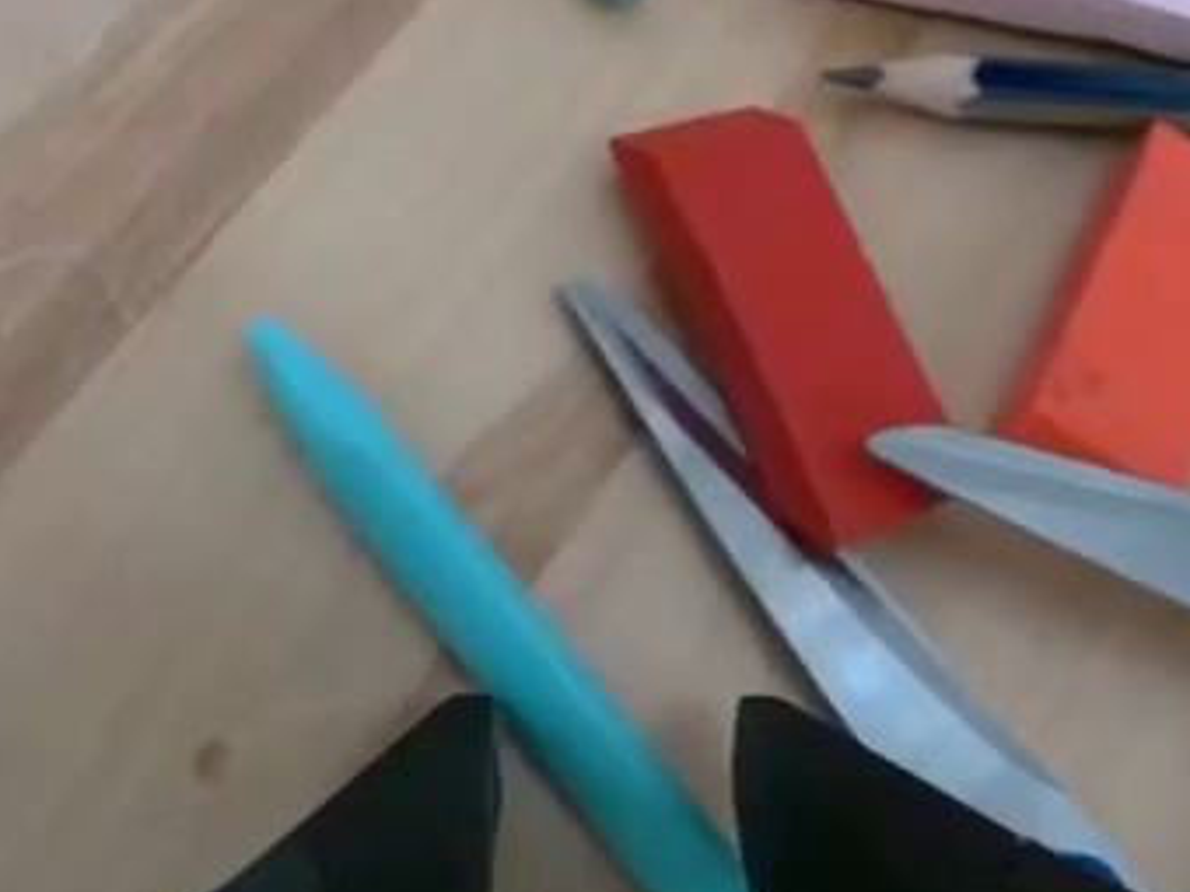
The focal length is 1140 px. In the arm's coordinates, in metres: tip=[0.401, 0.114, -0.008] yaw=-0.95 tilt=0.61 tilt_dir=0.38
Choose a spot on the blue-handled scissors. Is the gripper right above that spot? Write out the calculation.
Blue-handled scissors: at (810, 575)
Where the gripper would land: (609, 736)
Offset right in the image ≈ 0.021 m
Offset up in the image ≈ 0.016 m
Image right, in the arm's axes = (cos(yaw), sin(yaw)) = (cos(-0.95), sin(-0.95)) = (0.582, -0.813)
Image up, in the arm's axes = (-sin(yaw), cos(yaw)) = (0.813, 0.582)
Move = offset right * image right + offset up * image up = 0.021 * (0.582, -0.813) + 0.016 * (0.813, 0.582) = (0.025, -0.008) m
Target = tip + move = (0.401, 0.114) + (0.025, -0.008) = (0.426, 0.106) m
Length of the move = sqrt(0.025^2 + (-0.008)^2) = 0.026 m
Lined up (within 0.02 m)? 0.026 >= 0.02, so no
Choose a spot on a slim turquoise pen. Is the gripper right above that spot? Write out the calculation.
Slim turquoise pen: at (547, 680)
Where the gripper would land: (609, 736)
Offset right in the image ≈ -0.007 m
Offset up in the image ≈ 0.005 m
Image right, in the arm's axes = (cos(yaw), sin(yaw)) = (cos(-0.95), sin(-0.95)) = (0.582, -0.813)
Image up, in the arm's axes = (-sin(yaw), cos(yaw)) = (0.813, 0.582)
Move = offset right * image right + offset up * image up = -0.007 * (0.582, -0.813) + 0.005 * (0.813, 0.582) = (0.000, 0.009) m
Target = tip + move = (0.401, 0.114) + (0.000, 0.009) = (0.401, 0.123) m
Length of the move = sqrt(0.000^2 + 0.009^2) = 0.009 m
Lined up (within 0.02 m)? 0.009 < 0.02, so yes
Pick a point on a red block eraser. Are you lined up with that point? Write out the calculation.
Red block eraser: at (782, 309)
Where the gripper would land: (609, 736)
Offset right in the image ≈ 0.017 m
Offset up in the image ≈ 0.042 m
Image right, in the arm's axes = (cos(yaw), sin(yaw)) = (cos(-0.95), sin(-0.95)) = (0.582, -0.813)
Image up, in the arm's axes = (-sin(yaw), cos(yaw)) = (0.813, 0.582)
Move = offset right * image right + offset up * image up = 0.017 * (0.582, -0.813) + 0.042 * (0.813, 0.582) = (0.044, 0.011) m
Target = tip + move = (0.401, 0.114) + (0.044, 0.011) = (0.445, 0.125) m
Length of the move = sqrt(0.044^2 + 0.011^2) = 0.045 m
Lined up (within 0.02 m)? 0.045 >= 0.02, so no
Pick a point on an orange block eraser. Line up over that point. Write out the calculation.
Orange block eraser: at (1160, 306)
Where the gripper would land: (609, 736)
Offset right in the image ≈ 0.064 m
Offset up in the image ≈ 0.048 m
Image right, in the arm's axes = (cos(yaw), sin(yaw)) = (cos(-0.95), sin(-0.95)) = (0.582, -0.813)
Image up, in the arm's axes = (-sin(yaw), cos(yaw)) = (0.813, 0.582)
Move = offset right * image right + offset up * image up = 0.064 * (0.582, -0.813) + 0.048 * (0.813, 0.582) = (0.076, -0.024) m
Target = tip + move = (0.401, 0.114) + (0.076, -0.024) = (0.477, 0.090) m
Length of the move = sqrt(0.076^2 + (-0.024)^2) = 0.080 m
Lined up to begin with (within 0.02 m)? 0.080 >= 0.02, so no
